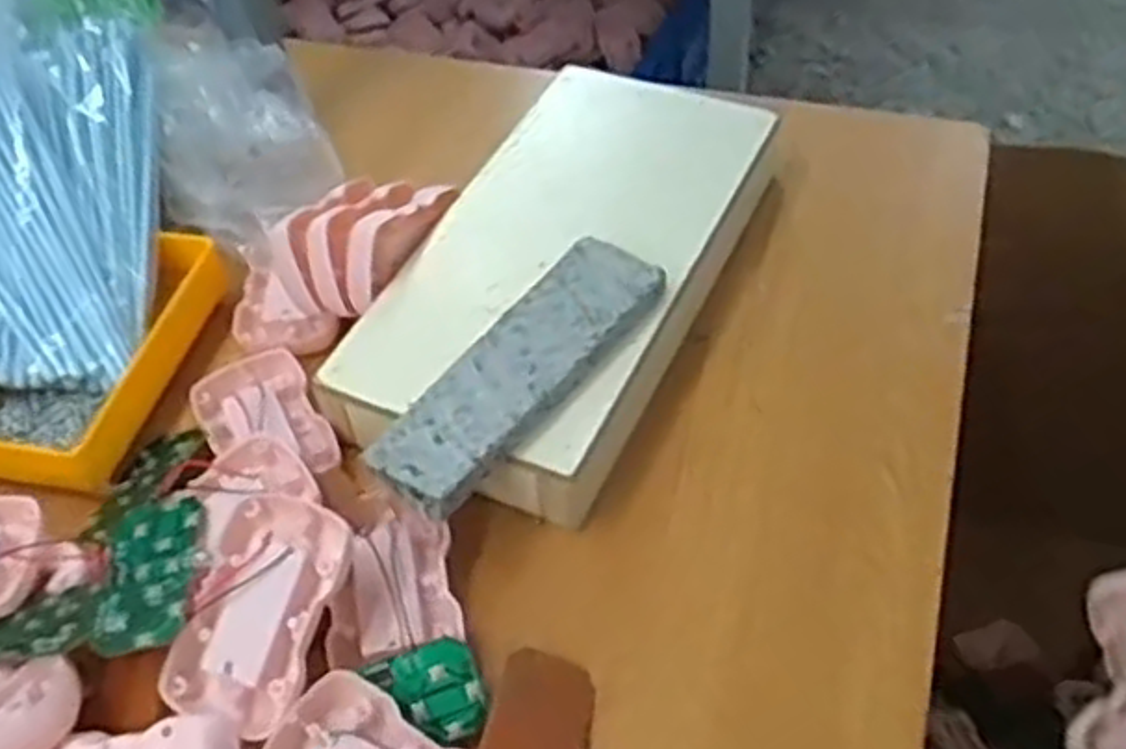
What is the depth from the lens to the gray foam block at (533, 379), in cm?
49.2
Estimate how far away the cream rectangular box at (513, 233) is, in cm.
57.3
